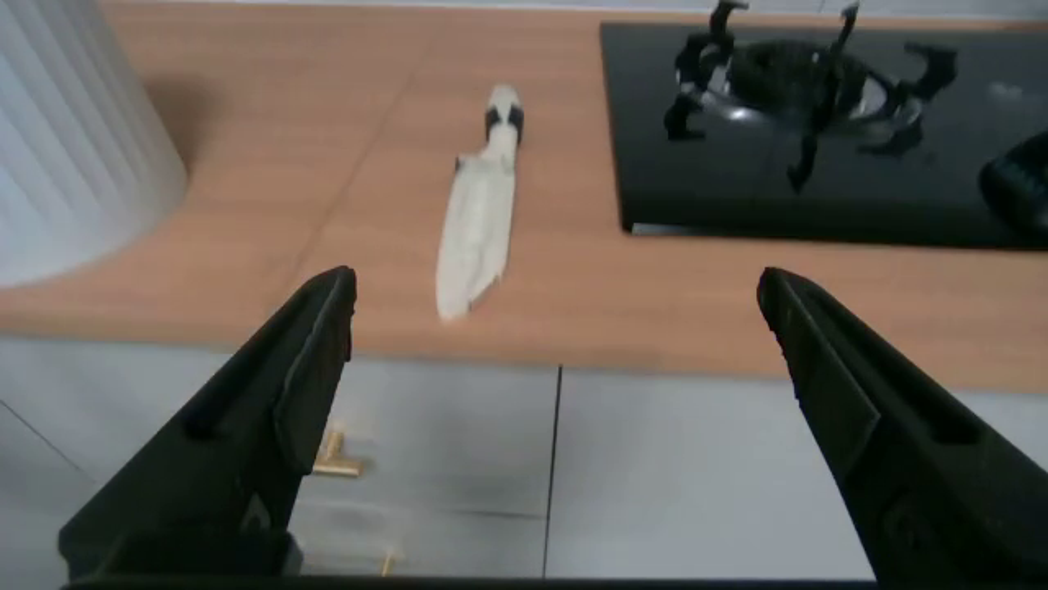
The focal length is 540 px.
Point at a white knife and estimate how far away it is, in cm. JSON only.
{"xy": [475, 243], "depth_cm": 32.0}
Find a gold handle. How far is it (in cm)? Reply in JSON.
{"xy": [336, 466], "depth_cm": 37.5}
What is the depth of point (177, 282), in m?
0.307
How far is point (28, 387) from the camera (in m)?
0.354
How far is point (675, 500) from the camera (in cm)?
44.9
